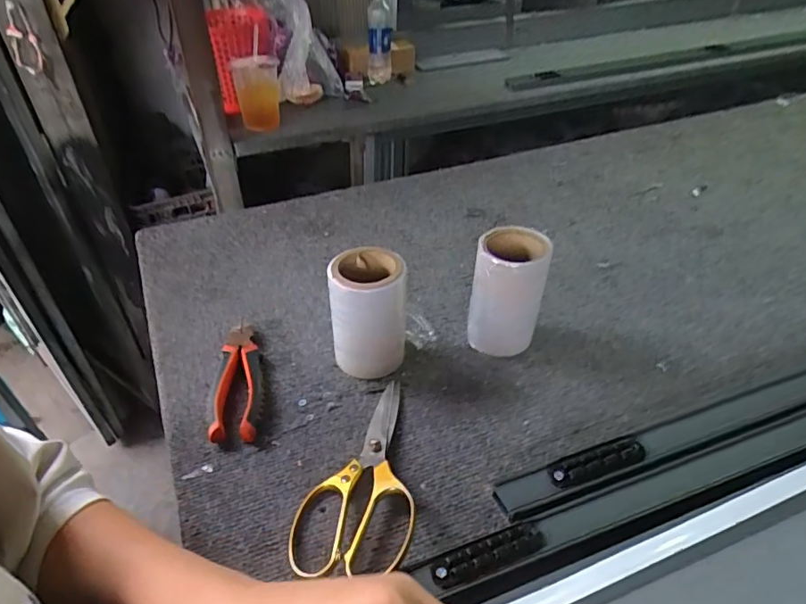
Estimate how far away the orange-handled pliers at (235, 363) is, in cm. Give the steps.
Opposite edges: (241, 325), (221, 445)
Actual span across the line of sight: about 11.1 cm
Span in pixels = sqrt((241 - 221)^2 + (445 - 325)^2) = 122 px
Focal length: about 530 px
Distance = focal length * actual span / span in pixels = 530 * 11.1 / 122 = 48.2 cm
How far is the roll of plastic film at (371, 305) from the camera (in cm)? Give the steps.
Opposite edges: (366, 246), (366, 380)
Actual span across the line of sight: about 12.1 cm
Span in pixels = 380 - 246 = 134 px
Distance = focal length * actual span / span in pixels = 530 * 12.1 / 134 = 47.9 cm
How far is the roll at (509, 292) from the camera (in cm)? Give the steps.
Opposite edges: (519, 226), (493, 357)
Actual span across the line of sight: about 12.5 cm
Span in pixels = sqrt((519 - 493)^2 + (357 - 226)^2) = 134 px
Distance = focal length * actual span / span in pixels = 530 * 12.5 / 134 = 49.4 cm
